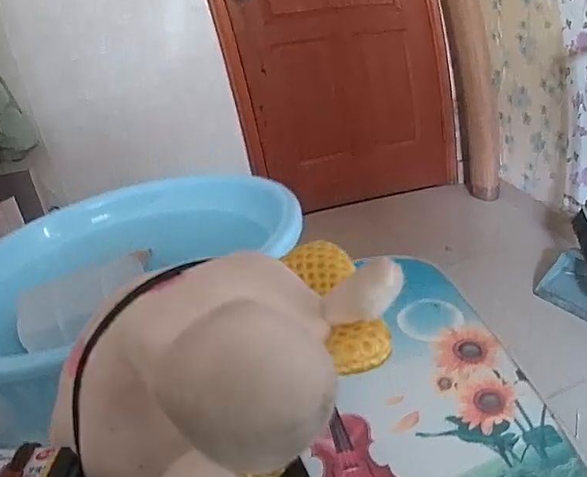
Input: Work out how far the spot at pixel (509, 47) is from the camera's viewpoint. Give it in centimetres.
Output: approximately 153.2 cm
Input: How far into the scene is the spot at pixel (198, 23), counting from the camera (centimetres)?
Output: approximately 153.1 cm
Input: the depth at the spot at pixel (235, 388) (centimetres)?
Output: approximately 8.6 cm
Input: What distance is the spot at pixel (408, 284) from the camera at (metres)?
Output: approximately 0.373 m
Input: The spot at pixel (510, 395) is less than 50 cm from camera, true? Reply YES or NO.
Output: YES
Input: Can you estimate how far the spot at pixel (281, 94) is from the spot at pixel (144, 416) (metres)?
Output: approximately 1.710 m
